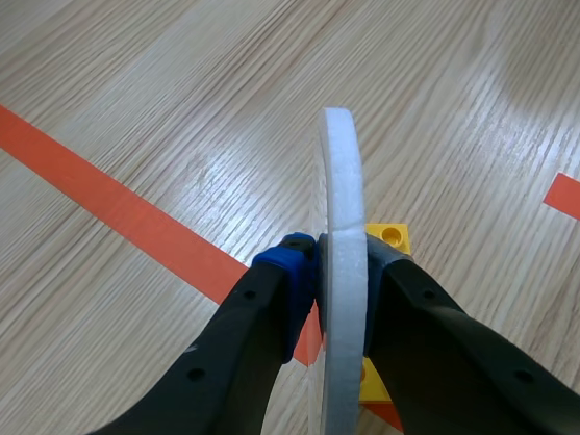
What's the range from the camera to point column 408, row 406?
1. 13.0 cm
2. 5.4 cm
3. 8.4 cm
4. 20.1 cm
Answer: 3
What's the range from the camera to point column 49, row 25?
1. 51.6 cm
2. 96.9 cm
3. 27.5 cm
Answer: 3
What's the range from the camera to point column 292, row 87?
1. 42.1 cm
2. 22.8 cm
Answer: 2
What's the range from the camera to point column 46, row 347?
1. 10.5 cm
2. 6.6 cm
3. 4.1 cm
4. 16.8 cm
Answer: 4
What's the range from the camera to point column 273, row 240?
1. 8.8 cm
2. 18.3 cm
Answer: 2
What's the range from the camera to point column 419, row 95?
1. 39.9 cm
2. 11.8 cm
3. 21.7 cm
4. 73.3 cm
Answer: 3
